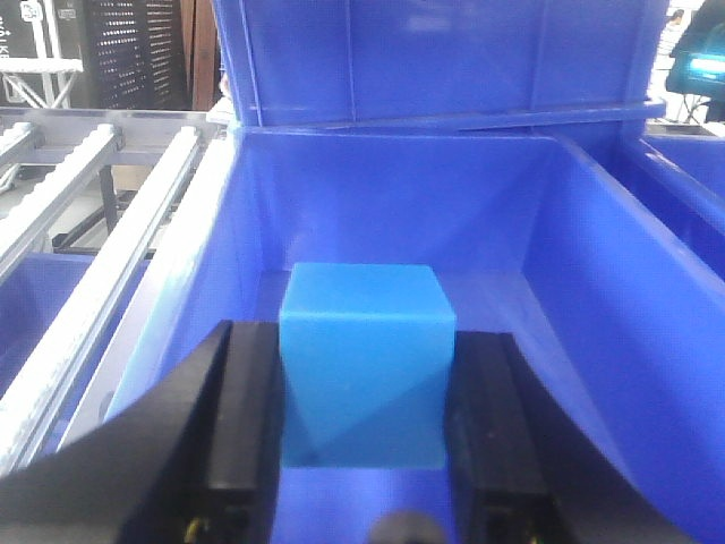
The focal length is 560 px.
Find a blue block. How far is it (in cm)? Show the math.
Pixel: (368, 329)
Edges: (284, 364), (449, 367)
Span in pixels = sqrt((449 - 284)**2 + (367 - 364)**2) = 165 px
Physical span ~ 3.3 cm
Distance from the camera = focal length * physical span / span in pixels = 560 * 3.3 / 165 = 11.2 cm
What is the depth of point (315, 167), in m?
0.587
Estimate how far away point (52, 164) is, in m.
1.040
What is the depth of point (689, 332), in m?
0.372
